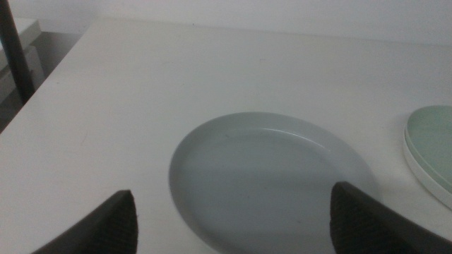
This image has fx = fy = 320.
Figure out whether the dark pole lies left or right of the hand.
Left.
After a 20 cm push forward along its pointing axis, is the end effector still shy of the dark pole?
Yep.
